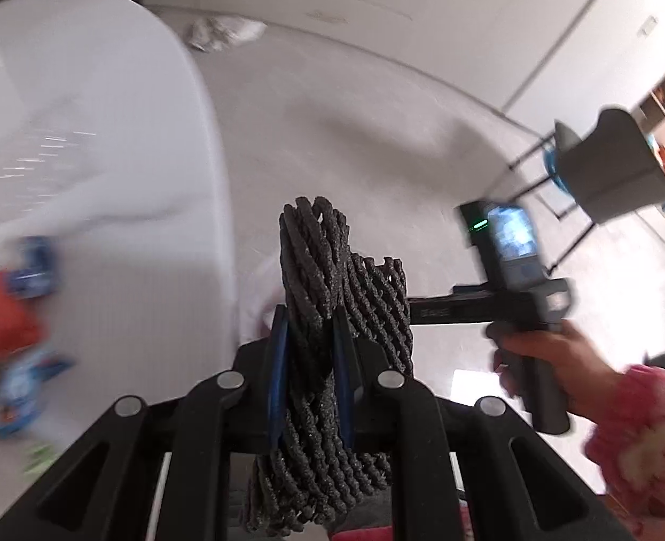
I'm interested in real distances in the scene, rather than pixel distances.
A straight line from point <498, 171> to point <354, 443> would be 1.794 meters long.
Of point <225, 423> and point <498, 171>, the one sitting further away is point <498, 171>.
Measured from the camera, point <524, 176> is 1.613 meters away.
